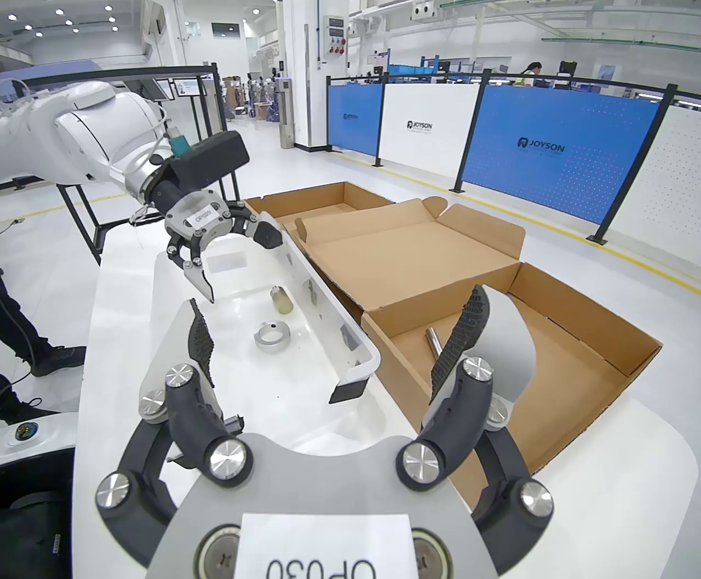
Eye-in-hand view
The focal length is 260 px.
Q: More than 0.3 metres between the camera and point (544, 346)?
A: Yes
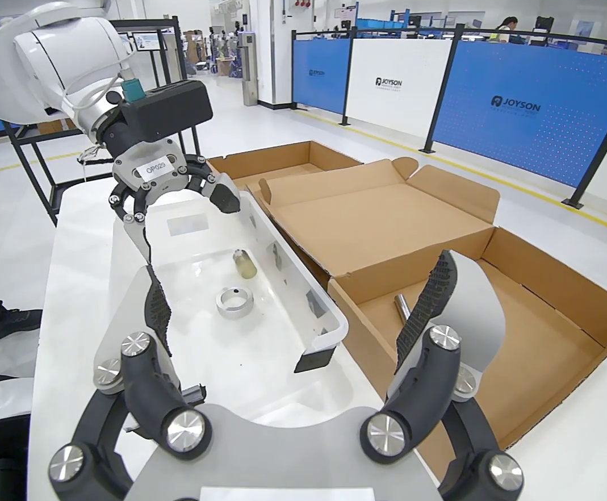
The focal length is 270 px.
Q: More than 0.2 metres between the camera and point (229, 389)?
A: Yes
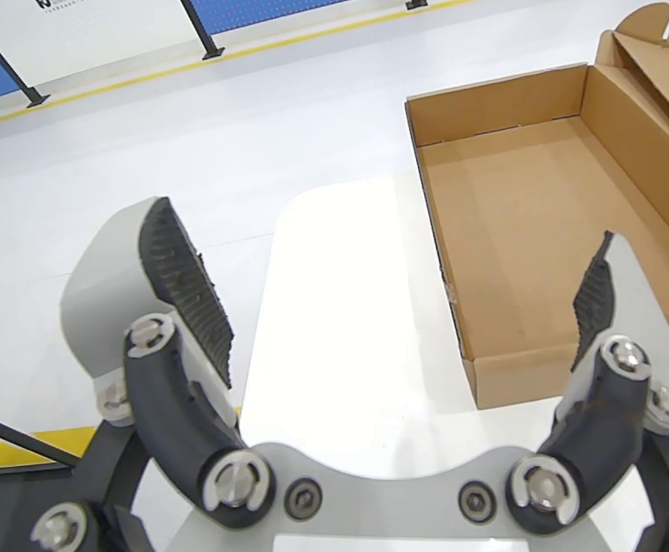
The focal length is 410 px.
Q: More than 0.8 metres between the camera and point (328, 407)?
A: No
